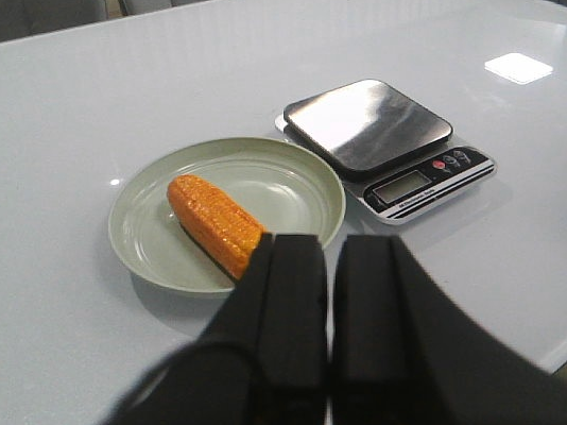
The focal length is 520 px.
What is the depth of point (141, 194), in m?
0.464
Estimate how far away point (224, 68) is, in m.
0.720
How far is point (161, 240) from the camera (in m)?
0.433
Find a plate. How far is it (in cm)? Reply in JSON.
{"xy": [284, 184], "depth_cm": 49.6}
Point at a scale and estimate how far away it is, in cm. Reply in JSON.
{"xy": [397, 157], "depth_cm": 48.8}
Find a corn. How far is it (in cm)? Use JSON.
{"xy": [218, 223], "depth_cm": 40.0}
